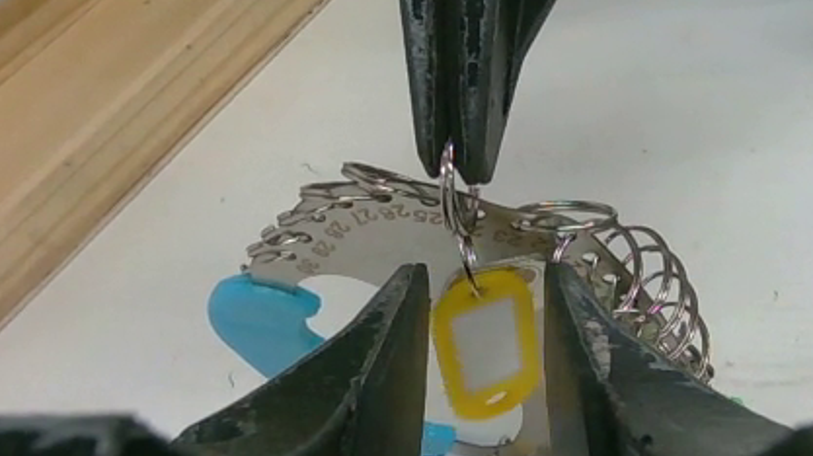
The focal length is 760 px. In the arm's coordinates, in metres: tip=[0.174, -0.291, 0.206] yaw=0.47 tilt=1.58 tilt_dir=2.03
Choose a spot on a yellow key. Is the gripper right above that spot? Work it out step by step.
Yellow key: at (482, 342)
Spot straight below the gripper: (496, 300)
Error right in the image ≈ -0.006 m
Error up in the image ≈ -0.003 m
Image right, in the arm's axes = (cos(yaw), sin(yaw)) = (cos(0.47), sin(0.47)) = (0.892, 0.453)
Image up, in the arm's axes = (-sin(yaw), cos(yaw)) = (-0.453, 0.892)
Move = error right × image right + error up × image up = -0.006 × (0.892, 0.453) + (-0.003) × (-0.453, 0.892) = (-0.004, -0.005) m
Target = tip + move = (0.174, -0.291) + (-0.004, -0.005) = (0.170, -0.296) m
Distance to move = √((-0.004)² + (-0.005)²) = 0.006 m
Lined up (within 0.02 m)? 0.006 < 0.02, so yes
